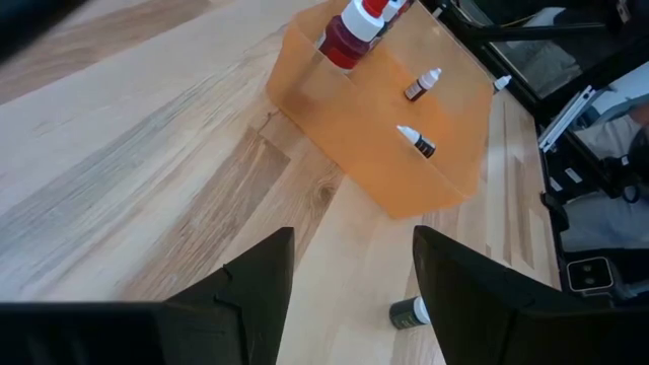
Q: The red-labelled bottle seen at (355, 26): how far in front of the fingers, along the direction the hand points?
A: Still 5.6 inches.
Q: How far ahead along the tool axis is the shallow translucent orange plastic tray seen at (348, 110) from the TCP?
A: Close to 5.7 inches.
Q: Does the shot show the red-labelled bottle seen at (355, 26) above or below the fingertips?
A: In the shot, the red-labelled bottle seen at (355, 26) is above the fingertips.
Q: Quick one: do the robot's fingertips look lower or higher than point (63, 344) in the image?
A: The robot's fingertips are higher in the image.
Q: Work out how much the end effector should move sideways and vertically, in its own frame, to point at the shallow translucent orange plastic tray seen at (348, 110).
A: You'd move 0.2 inches to the right and 1.0 inches up.
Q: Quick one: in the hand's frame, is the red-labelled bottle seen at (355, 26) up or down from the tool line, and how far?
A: The up/down move of the end effector in its own frame that lines it up with the red-labelled bottle seen at (355, 26) is 3.2 inches up.
